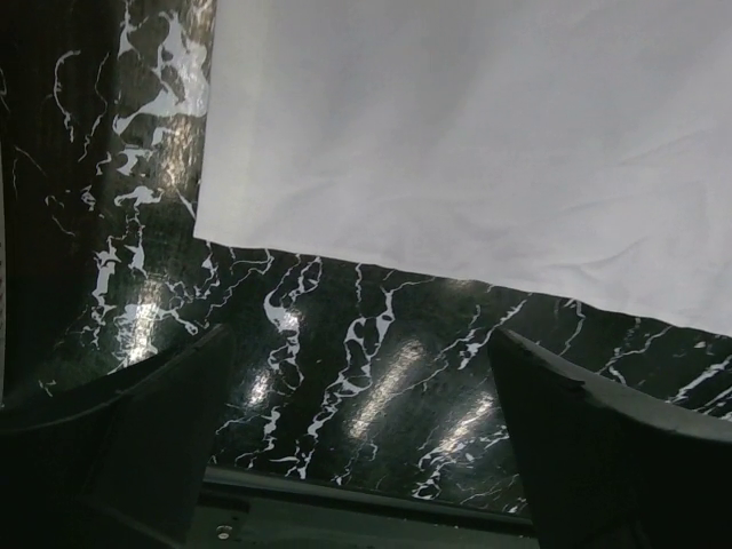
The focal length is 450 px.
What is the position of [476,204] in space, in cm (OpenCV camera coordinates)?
(5.6, -3.8, 22.9)

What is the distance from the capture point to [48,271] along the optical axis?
0.786ft

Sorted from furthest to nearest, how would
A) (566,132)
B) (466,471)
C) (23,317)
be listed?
(466,471) > (23,317) > (566,132)

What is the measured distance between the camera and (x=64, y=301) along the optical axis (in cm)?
25.3

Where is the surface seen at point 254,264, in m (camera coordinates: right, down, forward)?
(-0.062, -0.008, 0.246)

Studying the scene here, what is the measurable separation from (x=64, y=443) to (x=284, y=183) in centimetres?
16.4

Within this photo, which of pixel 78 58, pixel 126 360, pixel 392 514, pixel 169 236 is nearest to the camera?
pixel 78 58

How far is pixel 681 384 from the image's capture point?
338 millimetres

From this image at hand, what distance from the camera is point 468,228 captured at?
23.8cm

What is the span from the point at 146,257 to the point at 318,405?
0.159 metres

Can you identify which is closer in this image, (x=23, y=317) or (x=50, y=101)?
(x=50, y=101)

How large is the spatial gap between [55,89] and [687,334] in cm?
38.9

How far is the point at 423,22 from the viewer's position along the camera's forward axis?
177mm

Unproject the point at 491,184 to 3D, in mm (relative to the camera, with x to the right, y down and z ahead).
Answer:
(62, -47, 224)

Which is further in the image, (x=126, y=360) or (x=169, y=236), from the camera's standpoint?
(x=126, y=360)

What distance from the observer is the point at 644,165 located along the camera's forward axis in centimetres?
22.0

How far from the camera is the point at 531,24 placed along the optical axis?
0.178 m

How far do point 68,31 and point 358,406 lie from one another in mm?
271

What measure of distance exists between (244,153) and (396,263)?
9.9cm

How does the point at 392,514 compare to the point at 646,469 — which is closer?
the point at 646,469

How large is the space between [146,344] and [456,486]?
30.3cm

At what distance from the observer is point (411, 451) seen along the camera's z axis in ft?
1.222

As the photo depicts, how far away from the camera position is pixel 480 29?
0.179 meters
